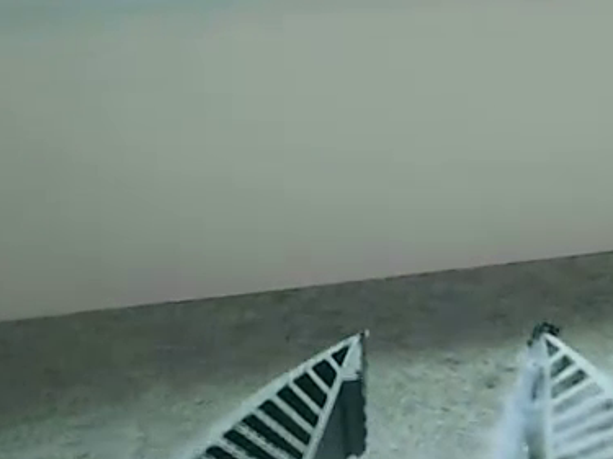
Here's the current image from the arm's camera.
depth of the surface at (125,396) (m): 0.47
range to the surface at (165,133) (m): 0.51
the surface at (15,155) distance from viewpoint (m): 0.51
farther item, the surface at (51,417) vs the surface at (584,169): surface at (584,169)
